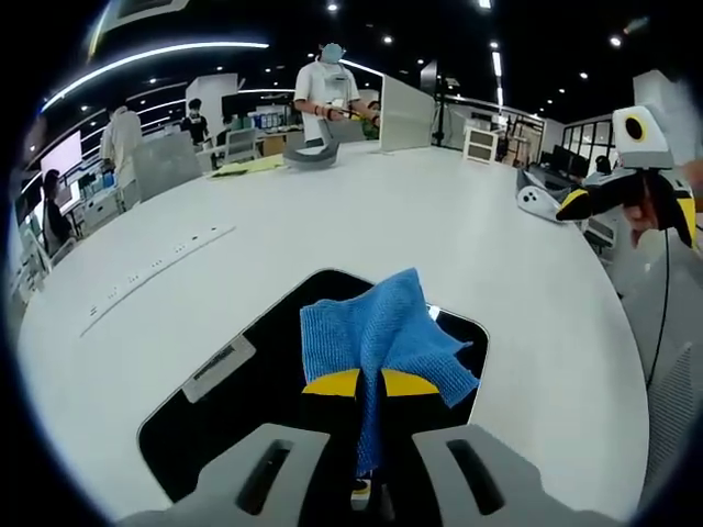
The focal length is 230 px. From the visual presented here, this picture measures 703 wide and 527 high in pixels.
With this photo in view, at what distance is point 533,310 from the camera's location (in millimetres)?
181

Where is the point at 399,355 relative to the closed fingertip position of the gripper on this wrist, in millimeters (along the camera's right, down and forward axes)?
(23, -1, 1)

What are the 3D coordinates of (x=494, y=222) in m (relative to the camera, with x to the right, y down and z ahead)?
(0.223, -0.079, 0.347)

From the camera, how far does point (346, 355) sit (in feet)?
0.390

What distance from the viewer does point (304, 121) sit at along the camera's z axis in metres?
1.313

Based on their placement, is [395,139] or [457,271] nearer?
[457,271]

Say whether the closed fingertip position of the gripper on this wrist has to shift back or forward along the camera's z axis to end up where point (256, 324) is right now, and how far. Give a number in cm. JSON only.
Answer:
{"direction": "forward", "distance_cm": 3.2}

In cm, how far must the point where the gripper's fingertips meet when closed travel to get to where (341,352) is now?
1.2

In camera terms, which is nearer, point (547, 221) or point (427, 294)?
point (427, 294)

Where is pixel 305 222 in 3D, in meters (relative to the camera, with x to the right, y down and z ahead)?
(-0.080, -0.064, 0.310)

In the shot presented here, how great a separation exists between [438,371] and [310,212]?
296mm

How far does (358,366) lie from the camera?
0.117 metres

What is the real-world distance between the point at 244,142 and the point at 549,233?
3.158 m

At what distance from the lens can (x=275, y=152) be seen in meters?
3.946

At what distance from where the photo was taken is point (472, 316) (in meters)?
0.177

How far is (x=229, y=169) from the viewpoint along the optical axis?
630mm

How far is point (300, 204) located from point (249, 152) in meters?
2.959

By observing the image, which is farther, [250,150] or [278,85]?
[278,85]

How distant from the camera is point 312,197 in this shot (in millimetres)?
401

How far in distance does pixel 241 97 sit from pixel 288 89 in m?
2.743

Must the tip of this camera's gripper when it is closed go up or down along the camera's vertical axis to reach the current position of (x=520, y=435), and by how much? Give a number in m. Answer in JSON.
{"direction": "down", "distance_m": 0.053}

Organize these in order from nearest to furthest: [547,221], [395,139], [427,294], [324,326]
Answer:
1. [324,326]
2. [427,294]
3. [547,221]
4. [395,139]

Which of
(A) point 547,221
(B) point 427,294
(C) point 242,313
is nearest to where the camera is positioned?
(C) point 242,313

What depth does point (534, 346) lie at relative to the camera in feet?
0.483

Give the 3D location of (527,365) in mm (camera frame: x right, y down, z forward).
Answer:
(125, 73, 133)

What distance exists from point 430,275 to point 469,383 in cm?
13.1

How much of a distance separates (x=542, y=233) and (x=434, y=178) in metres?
0.321
